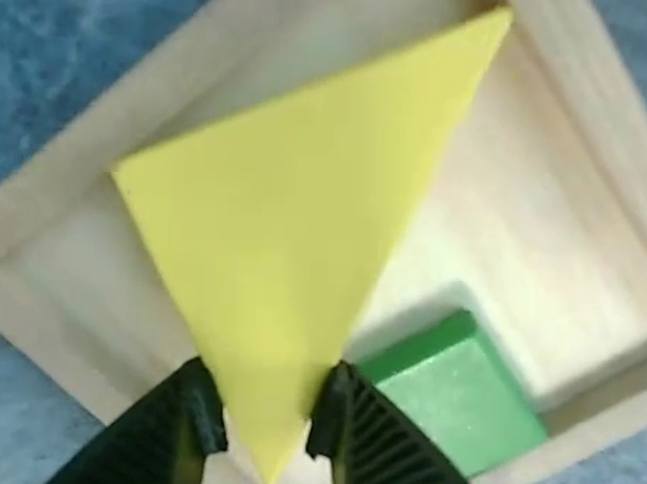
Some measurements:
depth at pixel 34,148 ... 5 inches
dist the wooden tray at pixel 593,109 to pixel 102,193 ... 4 inches
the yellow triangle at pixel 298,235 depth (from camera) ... 4 inches
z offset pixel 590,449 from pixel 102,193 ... 1 inch
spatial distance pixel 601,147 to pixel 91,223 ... 4 inches
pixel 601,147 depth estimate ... 5 inches
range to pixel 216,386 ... 5 inches
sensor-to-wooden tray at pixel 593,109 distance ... 4 inches
